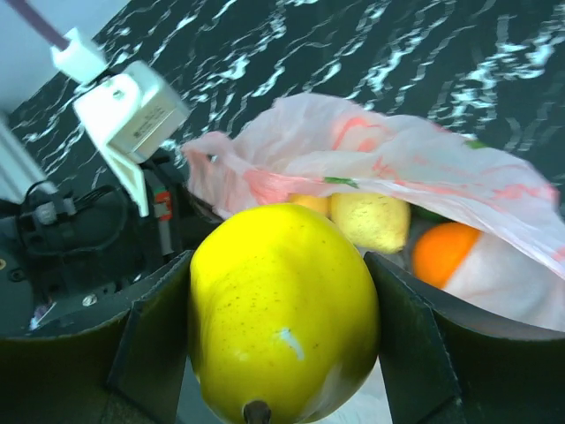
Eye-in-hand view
What's the camera depth reading for the pale yellow fruit at 371,221 in centimeters? Digits only.
30

How far from the camera would you say the spot at 61,132 is in centimeters? Digits only.
50

What's the camera depth reading for the spot at 213,374 in centimeters? Digits only.
9

Which is the closer of the two, the spot at 387,347 or the spot at 369,211?
spot at 387,347

Let me know the depth of the spot at 352,405. I need it in centimeters. Digits only.
34

Distance from the pale yellow fruit at 371,221 to the spot at 71,114 in centimeters? Digits only.
47

how far is the spot at 369,211 from the spot at 213,374 in real life
I need it in centimeters. Digits only.
23

Give me the range from the camera to the spot at 169,79. I need it in centimeters. Digits only.
49

